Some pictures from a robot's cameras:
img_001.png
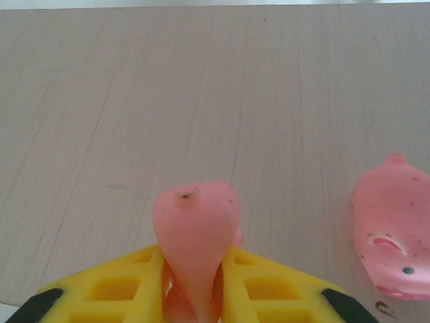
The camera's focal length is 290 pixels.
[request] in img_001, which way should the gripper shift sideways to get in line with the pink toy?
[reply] Right.
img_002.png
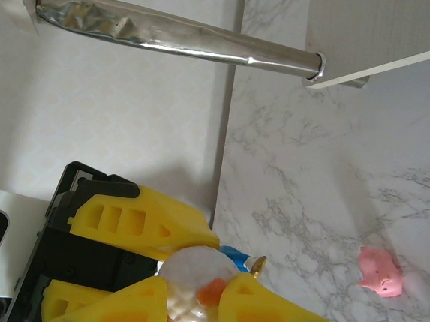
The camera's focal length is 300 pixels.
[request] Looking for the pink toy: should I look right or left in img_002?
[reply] Right.
